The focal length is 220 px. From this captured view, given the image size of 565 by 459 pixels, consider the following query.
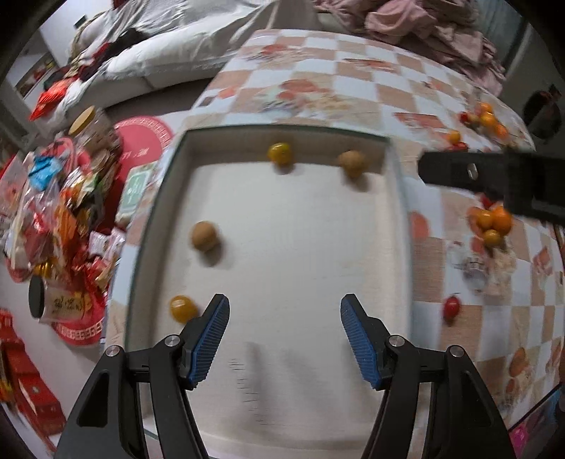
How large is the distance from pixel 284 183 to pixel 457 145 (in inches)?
9.73

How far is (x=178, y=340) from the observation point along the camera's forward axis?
7.3 centimetres

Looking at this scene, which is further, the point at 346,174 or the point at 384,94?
the point at 384,94

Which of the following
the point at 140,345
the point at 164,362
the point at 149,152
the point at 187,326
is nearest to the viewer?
the point at 164,362

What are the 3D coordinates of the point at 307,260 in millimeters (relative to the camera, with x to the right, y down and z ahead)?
(18, 16, 172)

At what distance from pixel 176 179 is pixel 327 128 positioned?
15.3 cm

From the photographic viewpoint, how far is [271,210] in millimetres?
189

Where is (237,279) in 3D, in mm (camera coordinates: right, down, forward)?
(-37, 31, 169)

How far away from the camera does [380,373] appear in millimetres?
61

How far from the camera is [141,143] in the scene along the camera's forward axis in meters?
0.50

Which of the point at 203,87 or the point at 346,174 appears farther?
the point at 203,87

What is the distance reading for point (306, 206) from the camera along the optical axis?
189mm

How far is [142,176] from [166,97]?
119.5 centimetres

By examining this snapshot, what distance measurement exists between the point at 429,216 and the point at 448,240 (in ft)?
0.11

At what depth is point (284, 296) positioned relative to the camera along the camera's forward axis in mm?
163

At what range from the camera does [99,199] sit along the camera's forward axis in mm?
348

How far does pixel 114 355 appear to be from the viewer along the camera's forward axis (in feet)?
0.19
